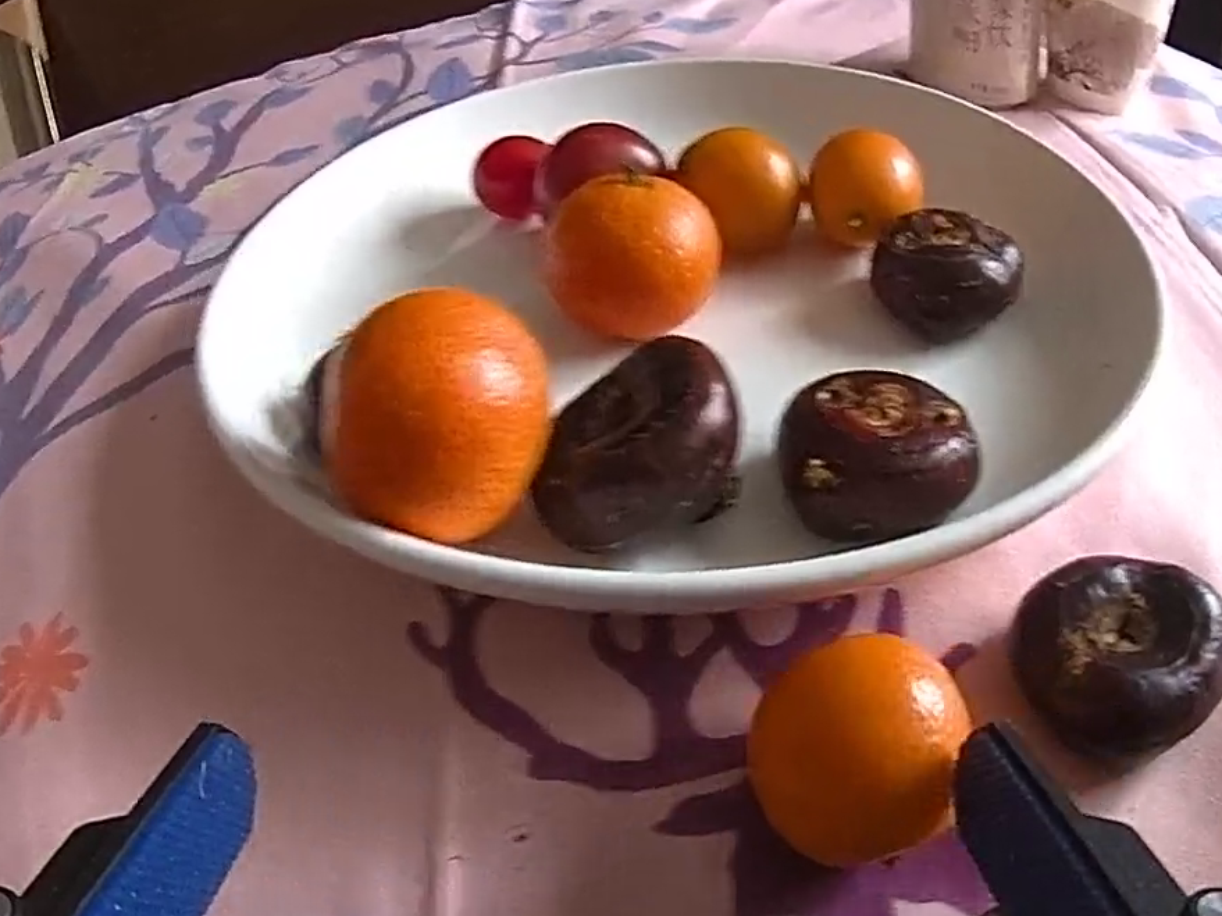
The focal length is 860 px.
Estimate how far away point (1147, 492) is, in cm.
17.6
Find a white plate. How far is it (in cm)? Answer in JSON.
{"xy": [1054, 375], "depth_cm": 19.0}
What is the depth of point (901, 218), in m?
0.214
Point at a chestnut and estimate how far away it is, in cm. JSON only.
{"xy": [1123, 651], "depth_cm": 13.0}
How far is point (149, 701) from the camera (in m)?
0.165
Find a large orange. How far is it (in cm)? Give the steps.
Position in the image: (637, 249)
Edge pixels: (546, 247), (718, 267)
Size in pixels = √((718 − 546)² + (267 − 247)²) = 173 px
True size ≈ 4.3 cm
Distance from the camera = focal length × true size ÷ size in pixels = 860 × 4.3 ÷ 173 = 21.4 cm
